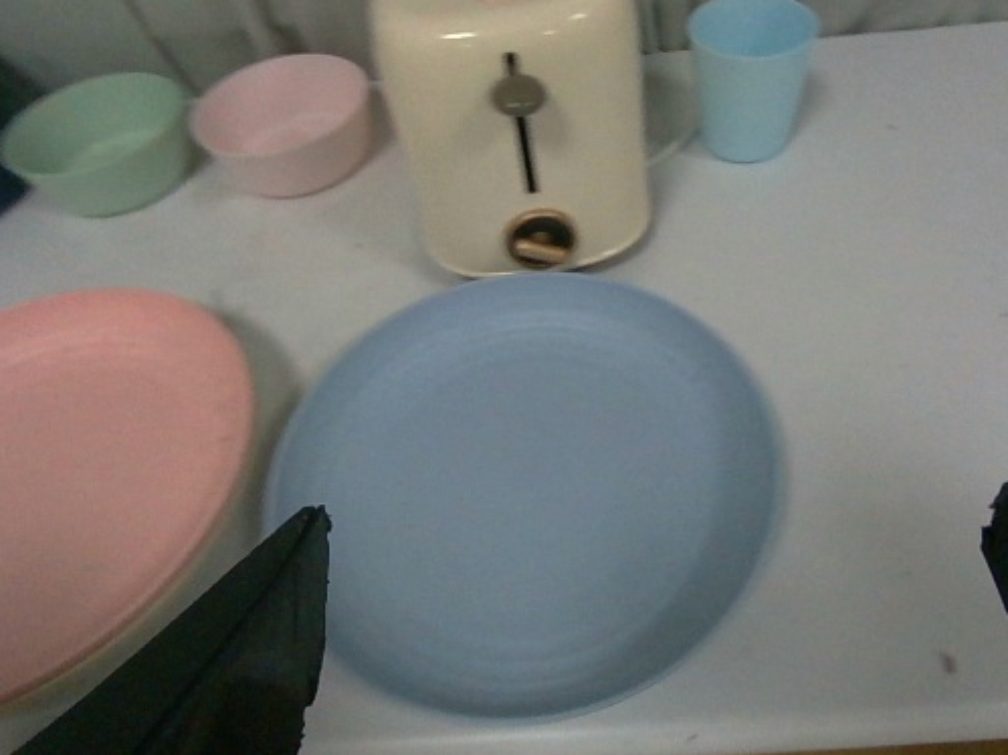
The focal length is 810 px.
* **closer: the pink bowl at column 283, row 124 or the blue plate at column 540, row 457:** The blue plate
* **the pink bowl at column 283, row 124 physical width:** 4.6in
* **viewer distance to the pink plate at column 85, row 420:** 16.7in
